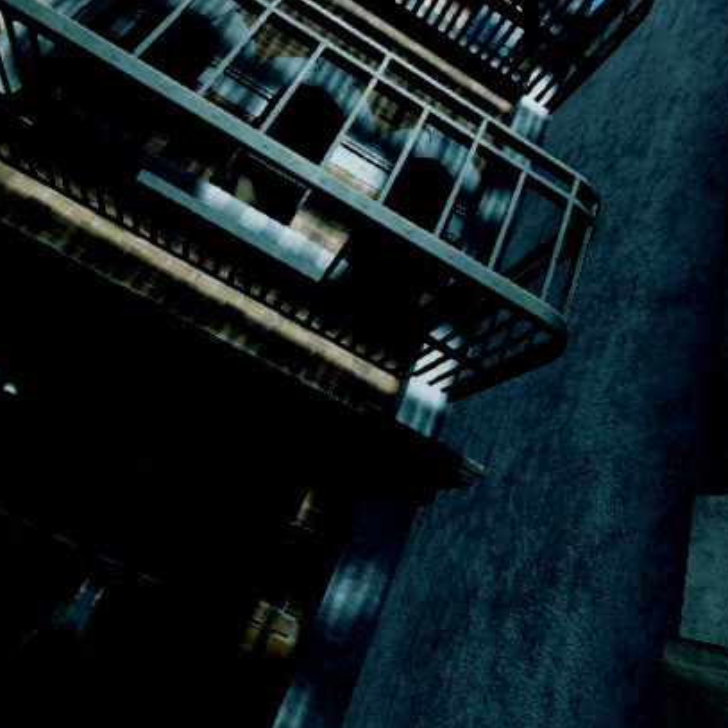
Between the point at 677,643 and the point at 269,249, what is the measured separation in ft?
9.08

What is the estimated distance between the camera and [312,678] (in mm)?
2886

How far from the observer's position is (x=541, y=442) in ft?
17.2

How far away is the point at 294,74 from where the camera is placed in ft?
12.6

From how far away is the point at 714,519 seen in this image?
10.4 feet

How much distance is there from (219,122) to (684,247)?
406 centimetres

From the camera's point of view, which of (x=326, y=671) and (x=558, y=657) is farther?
(x=558, y=657)

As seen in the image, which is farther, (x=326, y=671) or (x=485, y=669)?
(x=485, y=669)

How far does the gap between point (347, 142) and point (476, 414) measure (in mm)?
3914

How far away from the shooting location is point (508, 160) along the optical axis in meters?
2.45

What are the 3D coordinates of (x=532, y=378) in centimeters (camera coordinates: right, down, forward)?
(174, 11, 595)

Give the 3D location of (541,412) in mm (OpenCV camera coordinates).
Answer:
(1678, 421, 5480)

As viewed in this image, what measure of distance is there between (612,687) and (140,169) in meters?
3.72

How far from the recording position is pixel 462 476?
10.4 feet

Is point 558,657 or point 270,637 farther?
point 558,657

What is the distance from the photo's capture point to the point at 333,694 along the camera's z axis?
290 centimetres

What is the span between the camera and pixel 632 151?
6.20m

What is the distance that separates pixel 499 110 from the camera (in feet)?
14.6

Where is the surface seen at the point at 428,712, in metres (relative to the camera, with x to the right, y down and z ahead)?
(0.52, 2.74, 5.01)

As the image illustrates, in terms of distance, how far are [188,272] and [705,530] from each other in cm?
318

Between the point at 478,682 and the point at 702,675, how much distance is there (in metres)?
2.13

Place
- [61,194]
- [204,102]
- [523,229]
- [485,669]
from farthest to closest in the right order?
[523,229] > [485,669] > [61,194] > [204,102]

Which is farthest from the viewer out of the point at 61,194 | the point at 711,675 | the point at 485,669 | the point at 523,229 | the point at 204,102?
the point at 523,229
